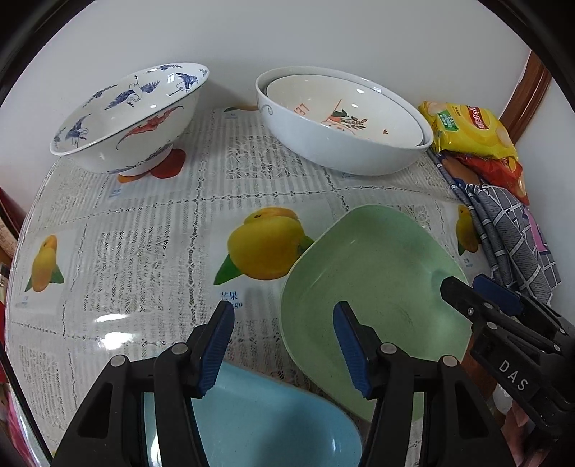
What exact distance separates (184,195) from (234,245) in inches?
2.96

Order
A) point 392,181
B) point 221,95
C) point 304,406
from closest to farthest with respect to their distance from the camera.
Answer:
point 304,406 < point 392,181 < point 221,95

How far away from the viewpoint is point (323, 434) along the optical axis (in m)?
0.096

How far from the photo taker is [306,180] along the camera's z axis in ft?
0.663

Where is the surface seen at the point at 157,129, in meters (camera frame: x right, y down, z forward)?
(-0.099, -0.095, 0.133)

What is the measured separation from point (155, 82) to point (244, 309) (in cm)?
28.9

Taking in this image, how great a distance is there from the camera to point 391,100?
8.57 inches

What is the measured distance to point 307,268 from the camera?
0.139 meters

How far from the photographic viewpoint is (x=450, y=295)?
12.4cm

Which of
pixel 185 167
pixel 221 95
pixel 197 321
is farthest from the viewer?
pixel 221 95

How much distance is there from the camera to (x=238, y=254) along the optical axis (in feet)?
0.495

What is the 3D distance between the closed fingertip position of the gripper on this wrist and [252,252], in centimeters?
4.6

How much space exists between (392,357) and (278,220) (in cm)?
12.5

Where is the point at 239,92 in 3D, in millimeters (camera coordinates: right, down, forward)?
(-63, -225, 253)

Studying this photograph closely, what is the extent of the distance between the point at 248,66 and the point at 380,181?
0.233 m

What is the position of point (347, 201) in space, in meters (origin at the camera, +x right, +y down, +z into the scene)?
(0.057, -0.044, 0.190)

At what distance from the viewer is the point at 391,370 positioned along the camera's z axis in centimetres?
6.2

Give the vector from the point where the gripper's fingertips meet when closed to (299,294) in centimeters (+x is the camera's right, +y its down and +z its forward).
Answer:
(1.0, -0.7, 0.7)

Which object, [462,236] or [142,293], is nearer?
[142,293]

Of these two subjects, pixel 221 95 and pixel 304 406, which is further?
pixel 221 95

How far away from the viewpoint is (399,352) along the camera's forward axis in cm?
7.0

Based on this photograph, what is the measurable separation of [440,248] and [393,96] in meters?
0.215

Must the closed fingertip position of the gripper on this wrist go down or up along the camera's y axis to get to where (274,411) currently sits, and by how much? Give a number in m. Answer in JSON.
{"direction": "down", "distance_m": 0.059}

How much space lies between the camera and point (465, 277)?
0.446ft

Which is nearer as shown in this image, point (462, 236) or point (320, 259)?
point (320, 259)

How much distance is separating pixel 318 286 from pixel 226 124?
22.6cm

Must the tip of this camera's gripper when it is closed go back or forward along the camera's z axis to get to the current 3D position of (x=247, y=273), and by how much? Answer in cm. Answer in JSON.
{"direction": "forward", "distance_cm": 1.9}
